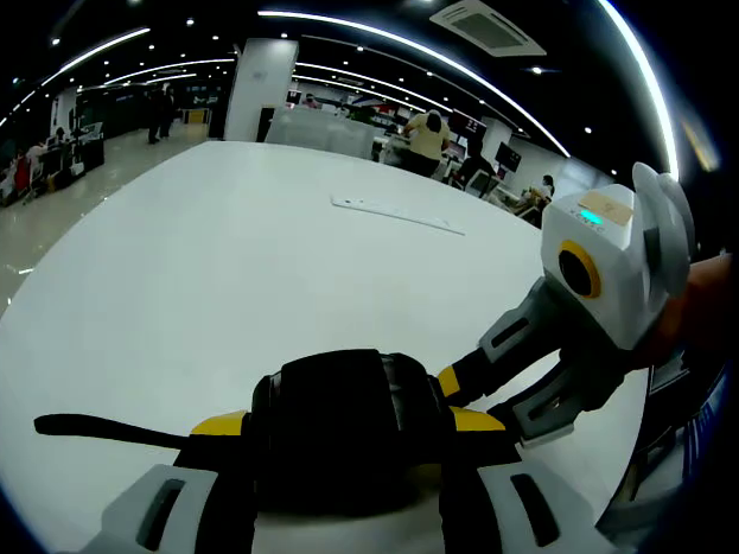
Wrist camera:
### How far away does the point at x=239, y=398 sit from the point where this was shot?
I'd estimate 13.0 cm.

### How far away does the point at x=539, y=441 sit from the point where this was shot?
I'd estimate 8.8 cm.

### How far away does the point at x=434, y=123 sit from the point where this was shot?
I'd estimate 261.2 cm.

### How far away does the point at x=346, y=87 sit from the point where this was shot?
I'd estimate 538.9 cm.

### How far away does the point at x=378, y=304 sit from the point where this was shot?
I'd estimate 24.7 cm.

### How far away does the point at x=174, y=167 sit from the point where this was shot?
I'd estimate 41.2 cm.

